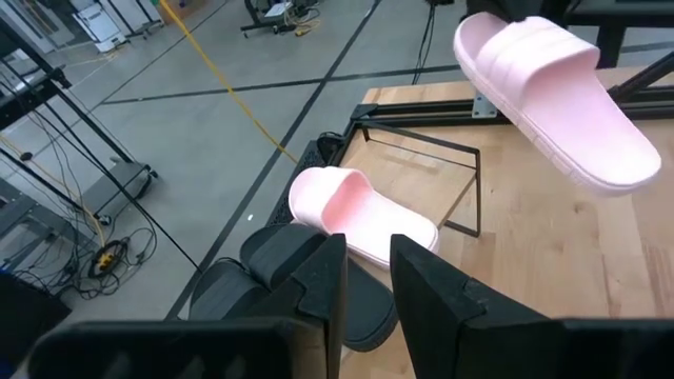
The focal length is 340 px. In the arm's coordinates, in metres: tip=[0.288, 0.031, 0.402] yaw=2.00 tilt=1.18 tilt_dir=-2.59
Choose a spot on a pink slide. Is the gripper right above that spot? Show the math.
Pink slide: at (338, 204)
Going straight down, the gripper lands: below the picture
Error right in the picture ≈ -0.079 m
Error up in the picture ≈ 0.255 m
Picture right, in the arm's axes = (cos(yaw), sin(yaw)) = (cos(2.00), sin(2.00)) = (-0.416, 0.909)
Picture up, in the arm's axes = (-sin(yaw), cos(yaw)) = (-0.909, -0.416)
Move = error right · picture right + error up · picture up = -0.079 · (-0.416, 0.909) + 0.255 · (-0.909, -0.416) = (-0.199, -0.178) m
Goal = tip + move = (0.288, 0.031) + (-0.199, -0.178) = (0.089, -0.147) m
Distance to move = √((-0.199)² + (-0.178)²) = 0.267 m
Lined up (within 0.02 m)? 0.267 ≥ 0.02, so no
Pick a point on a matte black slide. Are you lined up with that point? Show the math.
Matte black slide: at (279, 246)
Going straight down, the gripper lands: below the picture
Error right in the picture ≈ -0.154 m
Error up in the picture ≈ 0.196 m
Picture right, in the arm's axes = (cos(yaw), sin(yaw)) = (cos(2.00), sin(2.00)) = (-0.416, 0.909)
Picture up, in the arm's axes = (-sin(yaw), cos(yaw)) = (-0.909, -0.416)
Move = error right · picture right + error up · picture up = -0.154 · (-0.416, 0.909) + 0.196 · (-0.909, -0.416) = (-0.114, -0.222) m
Goal = tip + move = (0.288, 0.031) + (-0.114, -0.222) = (0.174, -0.191) m
Distance to move = √((-0.114)² + (-0.222)²) = 0.250 m
Lined up (within 0.02 m)? 0.250 ≥ 0.02, so no
